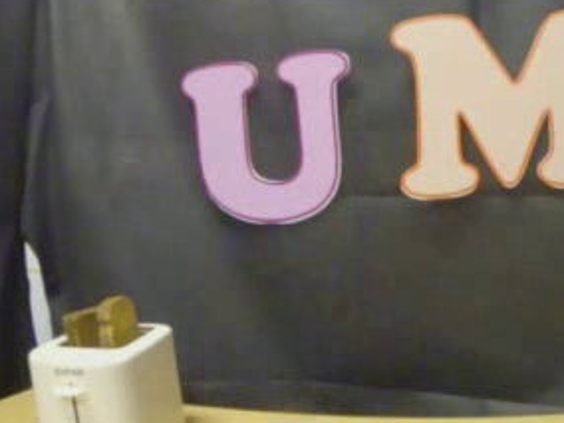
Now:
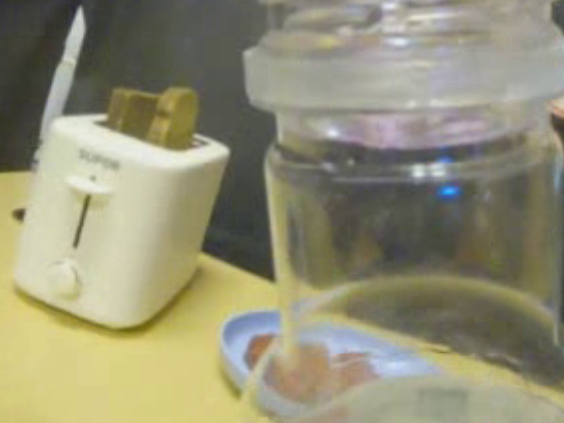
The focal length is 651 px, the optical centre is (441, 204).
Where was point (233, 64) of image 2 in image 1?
[159, 253]
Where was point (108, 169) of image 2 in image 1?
[77, 376]
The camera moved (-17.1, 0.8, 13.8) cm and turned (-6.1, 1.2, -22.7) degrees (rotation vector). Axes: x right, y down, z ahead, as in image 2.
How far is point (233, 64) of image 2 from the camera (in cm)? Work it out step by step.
Same point in image 1: (159, 253)
Lens distortion: too large to triangulate
Depth ≈ 94.0 cm
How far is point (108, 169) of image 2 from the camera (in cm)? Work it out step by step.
Same point in image 1: (77, 376)
Lens distortion: too large to triangulate
Depth ≈ 46.5 cm
